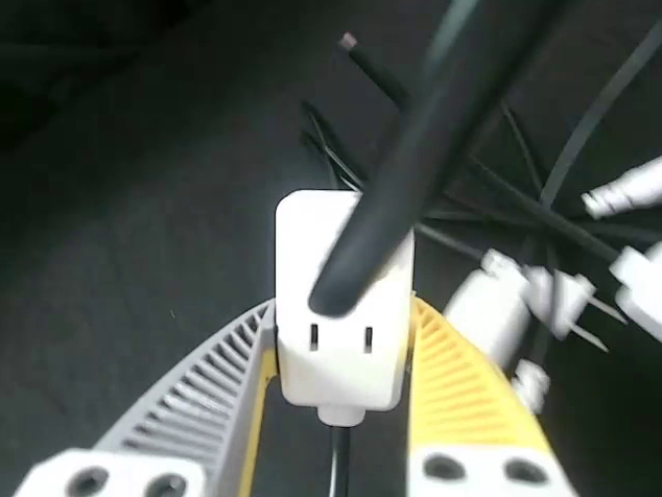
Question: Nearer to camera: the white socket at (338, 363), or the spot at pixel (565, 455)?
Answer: The white socket at (338, 363)

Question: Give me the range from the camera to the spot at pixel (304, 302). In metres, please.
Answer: 0.113 metres

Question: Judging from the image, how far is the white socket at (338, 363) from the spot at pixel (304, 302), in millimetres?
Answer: 17 millimetres

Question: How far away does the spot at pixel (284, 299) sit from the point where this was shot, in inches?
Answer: 4.5 inches

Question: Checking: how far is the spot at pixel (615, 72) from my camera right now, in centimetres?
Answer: 22.5 centimetres

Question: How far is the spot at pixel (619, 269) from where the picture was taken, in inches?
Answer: 7.1 inches

